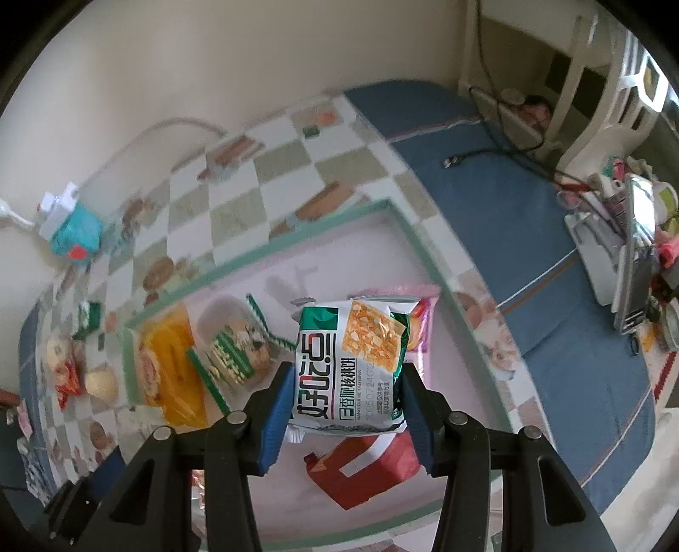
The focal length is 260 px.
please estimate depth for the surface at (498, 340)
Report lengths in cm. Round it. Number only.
18
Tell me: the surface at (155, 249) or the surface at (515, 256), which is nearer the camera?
surface at (515, 256)
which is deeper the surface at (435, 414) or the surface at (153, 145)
surface at (153, 145)
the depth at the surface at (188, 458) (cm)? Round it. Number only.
6
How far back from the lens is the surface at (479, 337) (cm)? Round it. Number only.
19
